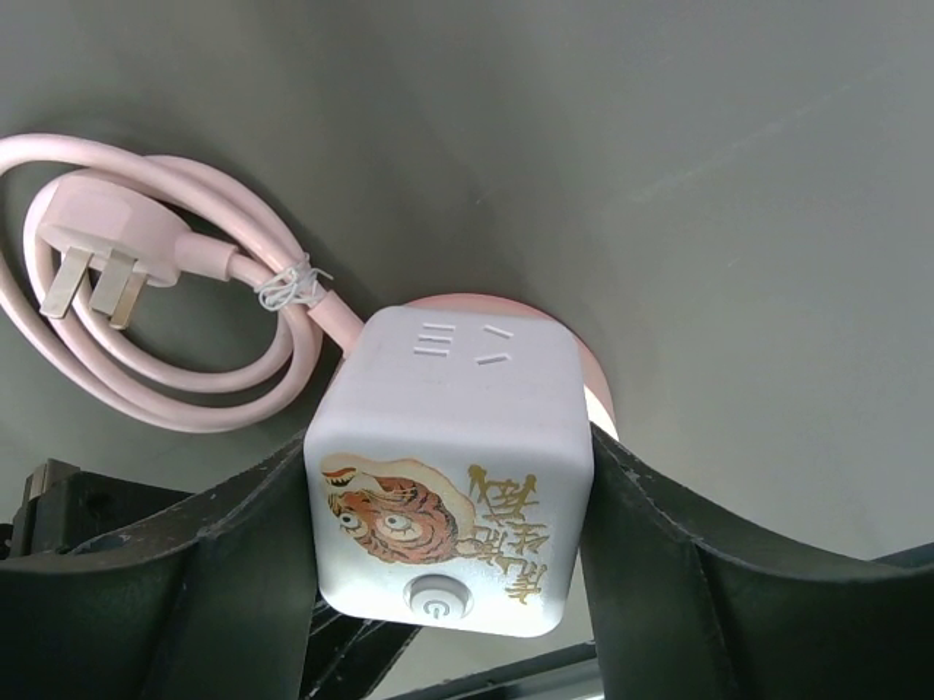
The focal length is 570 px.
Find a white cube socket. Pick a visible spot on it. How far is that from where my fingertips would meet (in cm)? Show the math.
Where the fingertips would meet: at (452, 432), depth ≈ 14.9 cm
White cube socket: at (448, 458), depth ≈ 10.4 cm
Ahead = object depth − fingertip depth = 10.4 − 14.9 = -4.5 cm
Right of the fingertips ≈ 0.0 cm
Down from the fingertips ≈ -0.1 cm
Straight-line distance = √(ahead² + right² + down²) = √((-4.5)² + 0.0² + (-0.1)²) = 4.5 cm
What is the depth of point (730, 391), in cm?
19.3
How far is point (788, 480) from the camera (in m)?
0.21
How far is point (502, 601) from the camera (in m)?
0.12
